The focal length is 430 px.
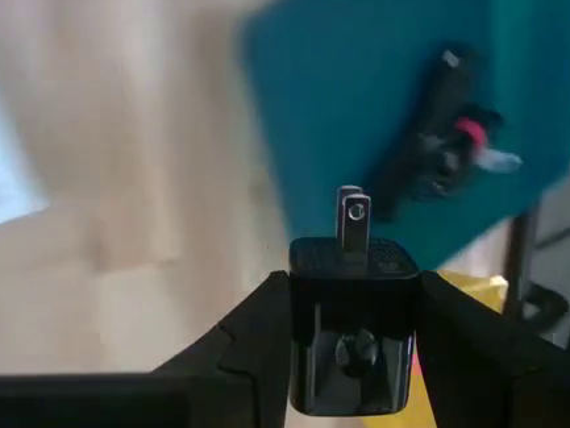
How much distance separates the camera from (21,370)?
22.5 centimetres

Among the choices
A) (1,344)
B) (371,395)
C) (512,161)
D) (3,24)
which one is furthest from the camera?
(512,161)

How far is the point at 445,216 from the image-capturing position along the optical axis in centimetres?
32.1

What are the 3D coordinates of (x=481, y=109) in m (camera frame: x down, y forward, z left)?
(-0.087, 0.349, -0.165)

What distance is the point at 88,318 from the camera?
236 millimetres

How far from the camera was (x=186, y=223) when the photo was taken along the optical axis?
0.251 metres

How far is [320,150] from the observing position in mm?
288

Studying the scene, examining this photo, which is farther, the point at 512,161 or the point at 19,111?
the point at 512,161

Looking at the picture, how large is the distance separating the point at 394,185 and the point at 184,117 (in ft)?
0.488

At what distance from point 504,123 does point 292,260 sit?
35.1 cm

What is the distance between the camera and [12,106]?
0.194 metres

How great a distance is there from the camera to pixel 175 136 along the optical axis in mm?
235

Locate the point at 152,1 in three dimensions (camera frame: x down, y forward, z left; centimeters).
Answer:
(-10.3, 21.2, 6.4)

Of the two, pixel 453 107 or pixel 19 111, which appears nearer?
pixel 19 111

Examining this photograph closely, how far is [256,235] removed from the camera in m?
0.278

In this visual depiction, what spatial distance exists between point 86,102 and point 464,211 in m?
0.263

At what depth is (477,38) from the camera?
340 mm

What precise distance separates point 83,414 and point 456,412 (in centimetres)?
6.6

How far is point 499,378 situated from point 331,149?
0.240m

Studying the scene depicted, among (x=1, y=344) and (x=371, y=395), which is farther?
(x=1, y=344)

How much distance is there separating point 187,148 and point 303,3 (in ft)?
0.361

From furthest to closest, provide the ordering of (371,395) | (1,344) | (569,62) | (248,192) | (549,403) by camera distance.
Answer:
(569,62) → (248,192) → (1,344) → (371,395) → (549,403)

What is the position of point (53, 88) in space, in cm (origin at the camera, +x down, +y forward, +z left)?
(-5.7, 20.0, 10.5)
